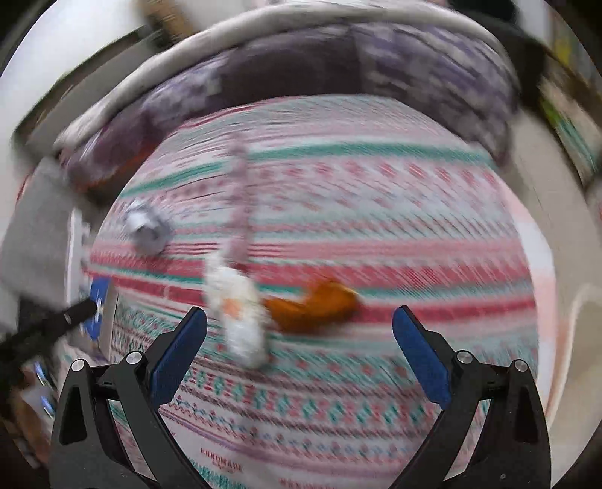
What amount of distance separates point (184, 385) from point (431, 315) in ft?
0.66

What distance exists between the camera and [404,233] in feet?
0.54

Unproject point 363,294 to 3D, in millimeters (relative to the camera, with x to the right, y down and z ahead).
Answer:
(43, 34, 155)

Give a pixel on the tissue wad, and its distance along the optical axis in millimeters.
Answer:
(240, 311), 144 millimeters

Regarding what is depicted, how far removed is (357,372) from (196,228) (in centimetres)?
20.3

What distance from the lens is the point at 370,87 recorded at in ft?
0.95

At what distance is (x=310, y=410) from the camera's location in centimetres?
12.6

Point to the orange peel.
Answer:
(315,304)

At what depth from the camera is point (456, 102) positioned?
24.6cm

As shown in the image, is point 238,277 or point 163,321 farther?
point 163,321

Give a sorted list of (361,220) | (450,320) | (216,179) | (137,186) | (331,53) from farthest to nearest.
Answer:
(137,186) > (331,53) > (216,179) > (361,220) > (450,320)

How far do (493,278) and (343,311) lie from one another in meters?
0.12

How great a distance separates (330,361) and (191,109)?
494 mm

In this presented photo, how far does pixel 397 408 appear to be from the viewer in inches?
4.43

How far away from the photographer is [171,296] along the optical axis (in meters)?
0.20

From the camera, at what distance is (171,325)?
18.3 centimetres

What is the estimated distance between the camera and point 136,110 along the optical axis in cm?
42.8

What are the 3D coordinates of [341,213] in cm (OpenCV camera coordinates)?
(3.3, -2.7, 18.7)

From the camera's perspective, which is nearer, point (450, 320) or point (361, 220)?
point (450, 320)
